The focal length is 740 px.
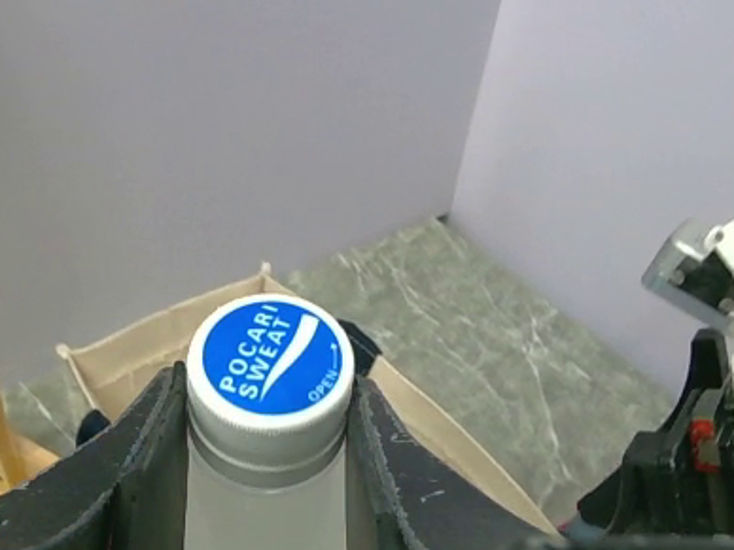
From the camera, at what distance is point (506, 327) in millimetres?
868

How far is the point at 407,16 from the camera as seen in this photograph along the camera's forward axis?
785mm

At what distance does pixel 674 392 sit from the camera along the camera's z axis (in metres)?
0.858

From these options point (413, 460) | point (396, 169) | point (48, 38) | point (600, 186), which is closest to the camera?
point (413, 460)

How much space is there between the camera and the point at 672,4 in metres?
0.722

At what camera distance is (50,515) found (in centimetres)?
7.3

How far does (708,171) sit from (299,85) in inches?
16.04

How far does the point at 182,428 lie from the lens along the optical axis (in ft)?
0.406

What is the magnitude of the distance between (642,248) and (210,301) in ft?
1.787

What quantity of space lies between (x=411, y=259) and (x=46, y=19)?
52.7 centimetres

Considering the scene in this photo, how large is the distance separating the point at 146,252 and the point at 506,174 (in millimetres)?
462

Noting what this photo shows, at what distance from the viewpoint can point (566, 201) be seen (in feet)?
2.920

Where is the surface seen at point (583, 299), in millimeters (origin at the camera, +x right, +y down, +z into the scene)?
(260, 31, 920)

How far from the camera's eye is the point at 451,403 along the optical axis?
76.8 cm

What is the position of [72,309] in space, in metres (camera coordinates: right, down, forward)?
(-0.291, 0.034, 0.709)

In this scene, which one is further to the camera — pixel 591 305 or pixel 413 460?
pixel 591 305

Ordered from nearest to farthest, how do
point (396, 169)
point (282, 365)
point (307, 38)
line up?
point (282, 365) < point (307, 38) < point (396, 169)

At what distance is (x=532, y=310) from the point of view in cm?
89.9

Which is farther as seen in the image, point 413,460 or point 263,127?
point 263,127

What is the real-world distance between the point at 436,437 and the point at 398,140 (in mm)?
528

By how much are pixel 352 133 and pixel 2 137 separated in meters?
0.382

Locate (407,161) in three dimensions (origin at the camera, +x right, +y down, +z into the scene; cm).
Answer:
(4.8, -13.9, 92.5)
